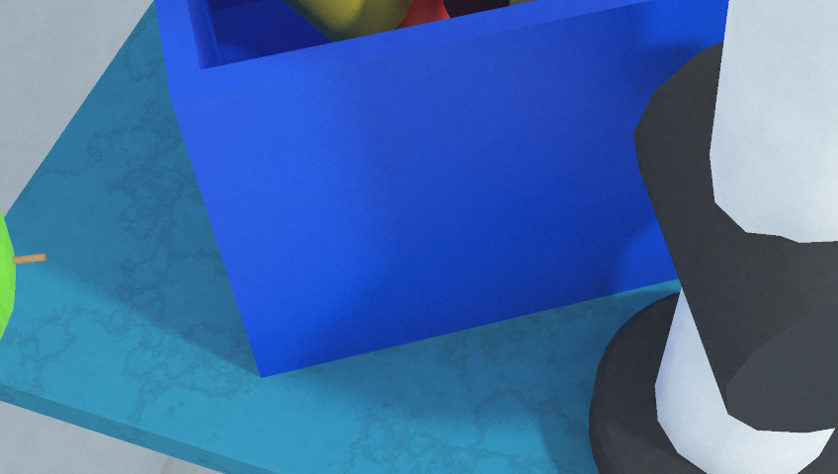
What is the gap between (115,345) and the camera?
62.4 cm

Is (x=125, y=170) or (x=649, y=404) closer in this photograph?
(x=649, y=404)

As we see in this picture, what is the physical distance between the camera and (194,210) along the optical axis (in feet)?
2.216

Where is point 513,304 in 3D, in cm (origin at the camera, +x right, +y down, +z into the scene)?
(5.1, 3.7, 61.1)

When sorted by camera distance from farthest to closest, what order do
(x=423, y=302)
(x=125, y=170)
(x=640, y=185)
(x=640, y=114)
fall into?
(x=125, y=170)
(x=423, y=302)
(x=640, y=185)
(x=640, y=114)

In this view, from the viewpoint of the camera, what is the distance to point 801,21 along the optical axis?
301mm

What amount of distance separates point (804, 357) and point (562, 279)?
227mm

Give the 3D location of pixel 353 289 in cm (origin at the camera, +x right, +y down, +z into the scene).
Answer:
(-3.3, 2.6, 56.2)

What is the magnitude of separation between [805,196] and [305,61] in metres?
0.193

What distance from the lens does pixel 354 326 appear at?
589 millimetres

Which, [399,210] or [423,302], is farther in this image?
[423,302]

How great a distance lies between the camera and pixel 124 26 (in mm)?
1181

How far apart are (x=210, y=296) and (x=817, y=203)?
1.239ft

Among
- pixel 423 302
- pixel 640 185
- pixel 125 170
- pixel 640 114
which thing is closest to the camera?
pixel 640 114

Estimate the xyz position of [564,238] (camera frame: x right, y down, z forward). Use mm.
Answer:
(74, 1, 572)

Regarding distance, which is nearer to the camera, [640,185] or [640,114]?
[640,114]

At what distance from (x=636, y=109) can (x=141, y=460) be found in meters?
1.155

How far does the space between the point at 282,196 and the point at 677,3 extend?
0.602 feet

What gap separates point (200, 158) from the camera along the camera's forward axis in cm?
45.8

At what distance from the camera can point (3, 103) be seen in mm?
1016

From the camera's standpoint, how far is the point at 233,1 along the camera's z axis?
769 millimetres

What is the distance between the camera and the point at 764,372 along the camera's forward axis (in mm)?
388

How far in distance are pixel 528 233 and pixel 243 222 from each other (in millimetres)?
145
